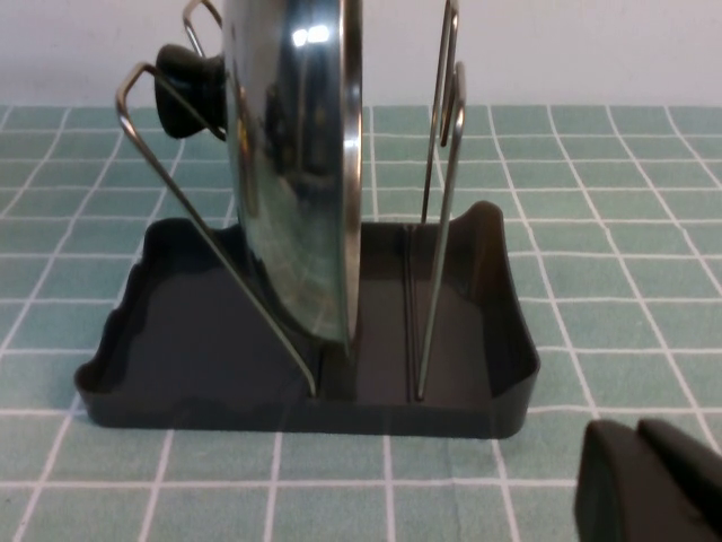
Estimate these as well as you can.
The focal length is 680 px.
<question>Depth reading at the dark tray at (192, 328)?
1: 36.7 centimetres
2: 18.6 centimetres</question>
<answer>1: 36.7 centimetres</answer>
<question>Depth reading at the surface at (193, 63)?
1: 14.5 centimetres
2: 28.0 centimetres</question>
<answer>2: 28.0 centimetres</answer>
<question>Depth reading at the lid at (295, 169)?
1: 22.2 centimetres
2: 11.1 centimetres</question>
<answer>1: 22.2 centimetres</answer>
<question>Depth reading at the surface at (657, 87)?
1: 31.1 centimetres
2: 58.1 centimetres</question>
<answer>2: 58.1 centimetres</answer>
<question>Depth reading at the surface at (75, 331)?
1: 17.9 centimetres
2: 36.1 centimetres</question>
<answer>2: 36.1 centimetres</answer>
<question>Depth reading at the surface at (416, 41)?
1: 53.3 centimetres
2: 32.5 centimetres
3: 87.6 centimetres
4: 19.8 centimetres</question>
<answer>1: 53.3 centimetres</answer>
